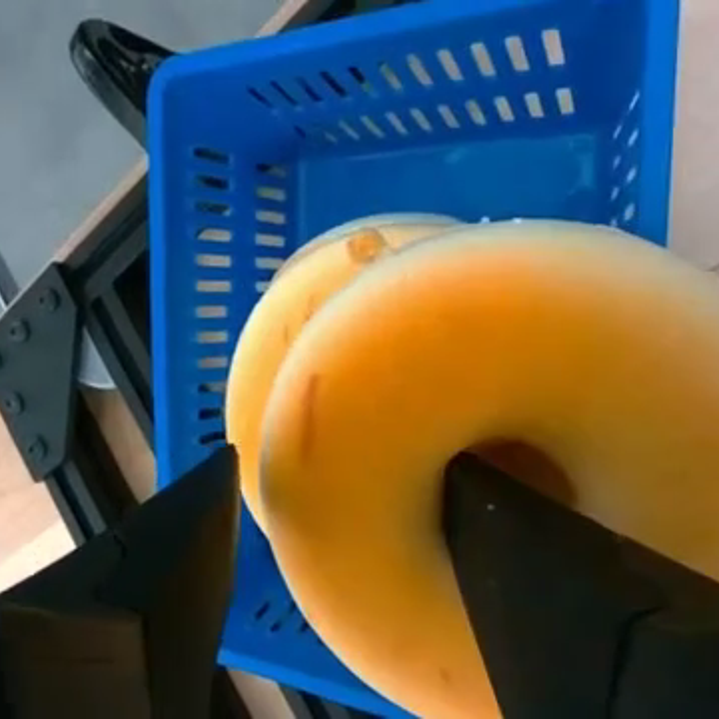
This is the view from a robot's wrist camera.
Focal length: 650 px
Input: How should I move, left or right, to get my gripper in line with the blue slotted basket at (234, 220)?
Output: Left.
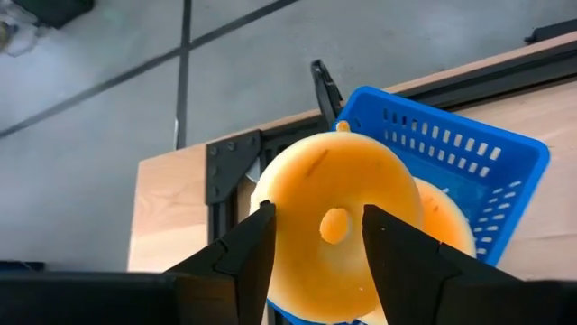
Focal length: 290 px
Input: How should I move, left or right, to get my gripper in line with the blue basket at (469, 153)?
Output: Right.
